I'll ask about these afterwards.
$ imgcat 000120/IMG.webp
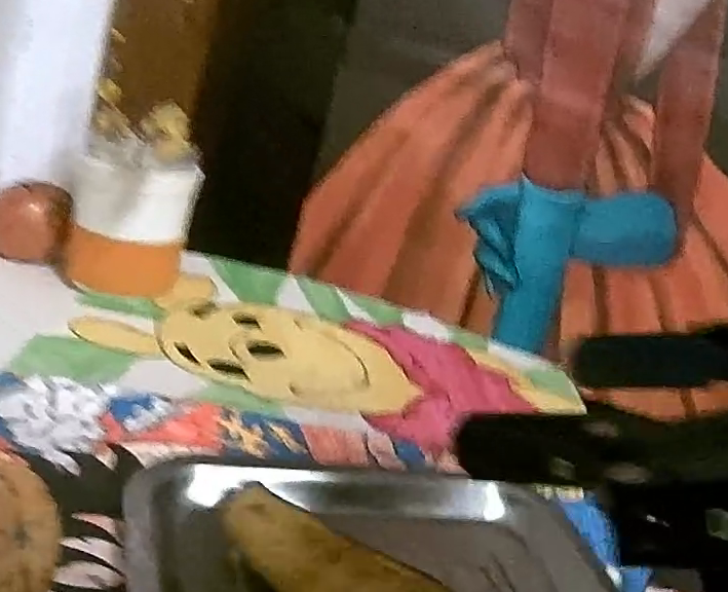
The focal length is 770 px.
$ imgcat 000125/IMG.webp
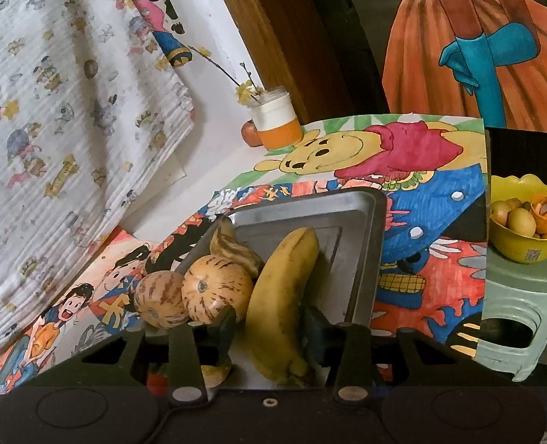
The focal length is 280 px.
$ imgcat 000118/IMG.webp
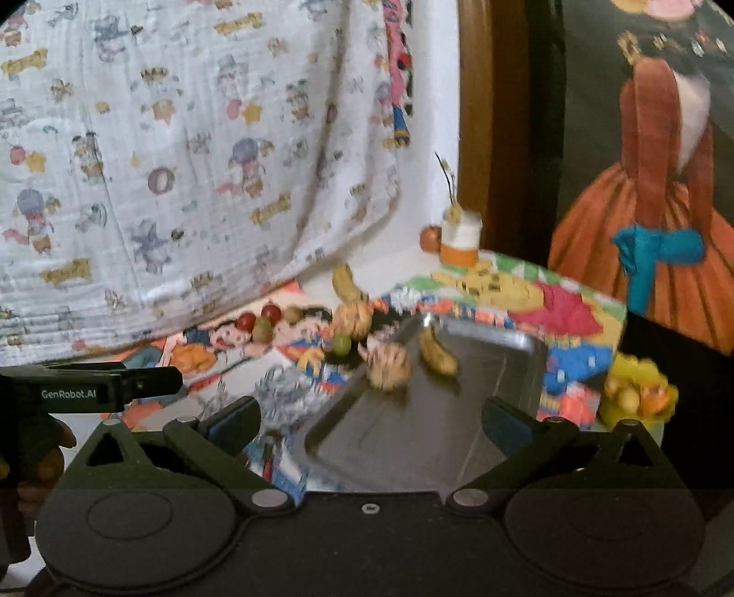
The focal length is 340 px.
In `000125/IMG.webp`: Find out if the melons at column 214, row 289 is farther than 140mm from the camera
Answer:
yes
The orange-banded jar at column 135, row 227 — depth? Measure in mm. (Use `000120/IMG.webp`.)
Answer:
approx. 478mm
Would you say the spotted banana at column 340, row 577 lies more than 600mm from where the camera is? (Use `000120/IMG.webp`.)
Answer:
no
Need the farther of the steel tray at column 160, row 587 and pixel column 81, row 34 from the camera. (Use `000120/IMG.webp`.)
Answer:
pixel column 81, row 34
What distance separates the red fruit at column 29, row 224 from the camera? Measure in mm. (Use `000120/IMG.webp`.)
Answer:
approx. 503mm
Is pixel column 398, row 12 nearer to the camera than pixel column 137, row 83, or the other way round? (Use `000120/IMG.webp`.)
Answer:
pixel column 137, row 83
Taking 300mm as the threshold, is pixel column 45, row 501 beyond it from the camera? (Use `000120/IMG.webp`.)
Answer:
no
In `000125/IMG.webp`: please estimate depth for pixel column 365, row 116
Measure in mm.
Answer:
approx. 472mm
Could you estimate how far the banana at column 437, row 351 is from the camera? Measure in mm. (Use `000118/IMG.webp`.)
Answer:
approx. 396mm
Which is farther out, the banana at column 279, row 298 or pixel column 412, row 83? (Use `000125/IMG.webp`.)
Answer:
pixel column 412, row 83
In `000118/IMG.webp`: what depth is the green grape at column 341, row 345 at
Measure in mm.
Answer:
approx. 429mm
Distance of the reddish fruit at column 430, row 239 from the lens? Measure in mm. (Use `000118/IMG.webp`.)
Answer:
approx. 724mm
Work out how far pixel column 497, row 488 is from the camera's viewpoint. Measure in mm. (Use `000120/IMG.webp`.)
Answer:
approx. 353mm
